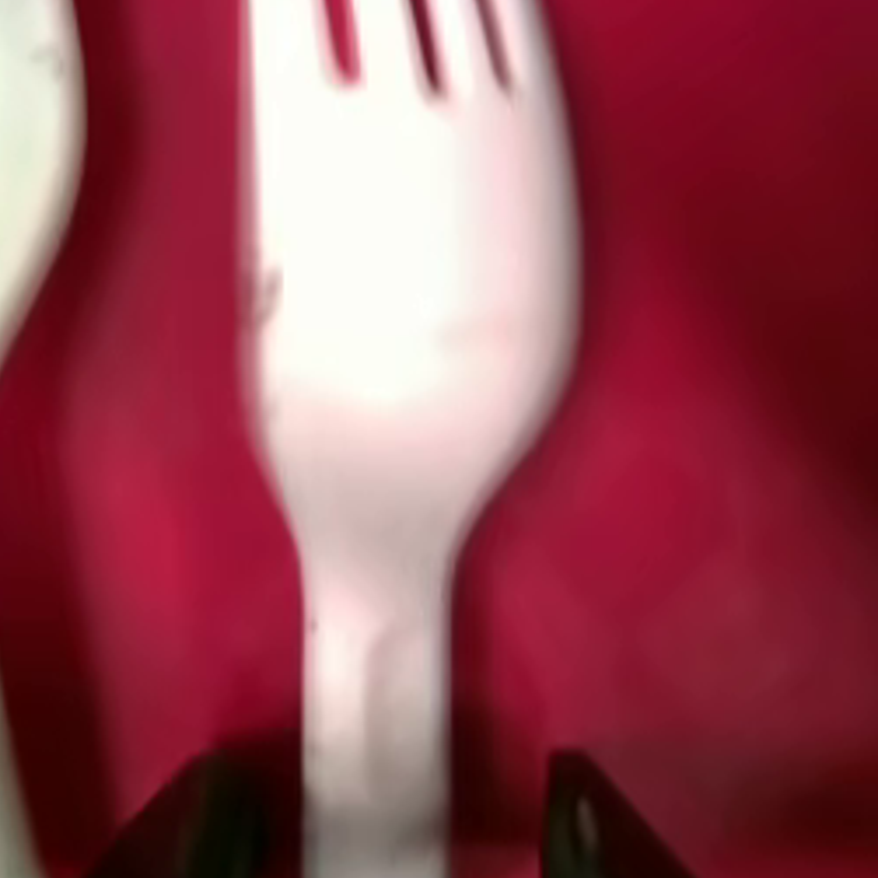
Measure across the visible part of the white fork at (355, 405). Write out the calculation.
Physical span ≈ 2.4 cm
Edge pixels: (250, 406), (551, 404)
Span in the image = √((551 − 250)² + (406 − 404)²) = 301 px
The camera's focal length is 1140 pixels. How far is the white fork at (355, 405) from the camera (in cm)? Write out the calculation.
Distance from the camera = focal length × physical span / span in the image = 1140 × 2.4 / 301 = 9.1 cm
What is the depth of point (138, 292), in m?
0.088
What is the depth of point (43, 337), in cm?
8.8
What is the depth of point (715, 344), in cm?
9.2
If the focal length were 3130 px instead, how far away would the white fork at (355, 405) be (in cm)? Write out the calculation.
Distance from the camera = focal length × physical span / span in the image = 3130 × 2.4 / 301 = 25.0 cm
